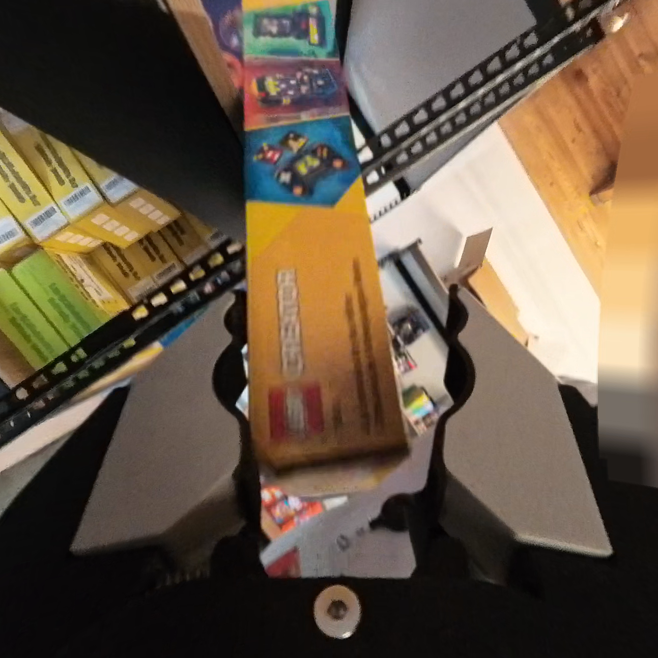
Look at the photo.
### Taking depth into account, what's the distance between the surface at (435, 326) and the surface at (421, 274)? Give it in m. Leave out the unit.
0.66

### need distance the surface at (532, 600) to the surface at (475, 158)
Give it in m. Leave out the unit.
3.27

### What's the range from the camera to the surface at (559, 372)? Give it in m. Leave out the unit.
2.65

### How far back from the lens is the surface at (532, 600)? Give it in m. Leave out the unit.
0.05

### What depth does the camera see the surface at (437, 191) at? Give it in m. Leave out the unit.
2.90

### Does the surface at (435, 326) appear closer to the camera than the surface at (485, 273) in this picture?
No

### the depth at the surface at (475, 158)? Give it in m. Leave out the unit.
2.88

